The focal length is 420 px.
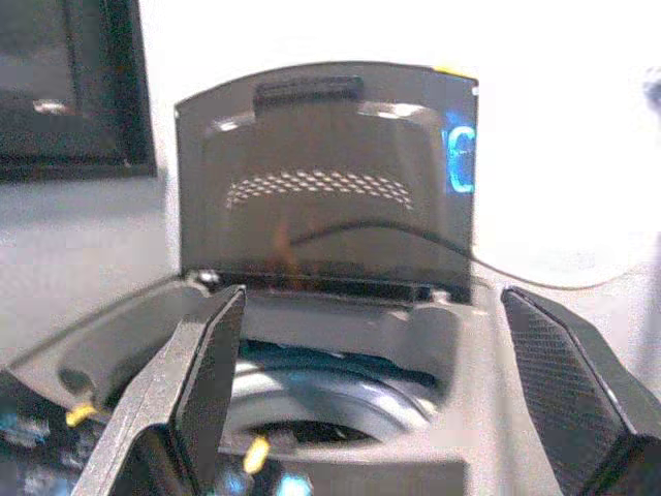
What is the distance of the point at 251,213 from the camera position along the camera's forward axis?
0.582 m

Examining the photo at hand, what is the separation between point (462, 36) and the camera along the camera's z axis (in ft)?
1.889

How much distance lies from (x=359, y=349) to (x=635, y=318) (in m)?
0.390

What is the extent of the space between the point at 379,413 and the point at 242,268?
0.891 feet

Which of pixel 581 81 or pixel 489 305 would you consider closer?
pixel 489 305

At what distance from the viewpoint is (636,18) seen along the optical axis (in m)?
0.517

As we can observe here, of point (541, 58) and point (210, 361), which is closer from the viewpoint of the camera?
point (210, 361)

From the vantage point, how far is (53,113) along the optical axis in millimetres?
624

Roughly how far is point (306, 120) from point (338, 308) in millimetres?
240

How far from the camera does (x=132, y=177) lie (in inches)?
29.00

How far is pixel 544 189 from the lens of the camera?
0.591 metres

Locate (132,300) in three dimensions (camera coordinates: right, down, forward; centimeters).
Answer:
(-25.5, 7.4, 53.8)

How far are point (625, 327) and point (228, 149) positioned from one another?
60.6 cm

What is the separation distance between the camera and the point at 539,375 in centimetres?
9.2

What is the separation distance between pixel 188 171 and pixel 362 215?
0.257m

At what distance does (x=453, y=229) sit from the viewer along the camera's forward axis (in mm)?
501

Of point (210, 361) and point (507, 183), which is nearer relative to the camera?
point (210, 361)

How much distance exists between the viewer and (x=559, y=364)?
84 mm

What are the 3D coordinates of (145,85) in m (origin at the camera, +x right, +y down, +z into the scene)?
(-0.326, -0.277, 0.732)

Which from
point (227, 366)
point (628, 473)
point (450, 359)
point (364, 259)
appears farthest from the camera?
point (364, 259)

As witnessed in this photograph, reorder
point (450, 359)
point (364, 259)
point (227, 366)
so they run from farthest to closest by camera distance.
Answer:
point (364, 259) > point (450, 359) > point (227, 366)

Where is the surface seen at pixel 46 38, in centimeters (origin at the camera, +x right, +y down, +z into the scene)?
(-41.9, -30.1, 61.6)

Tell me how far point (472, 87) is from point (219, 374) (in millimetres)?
456
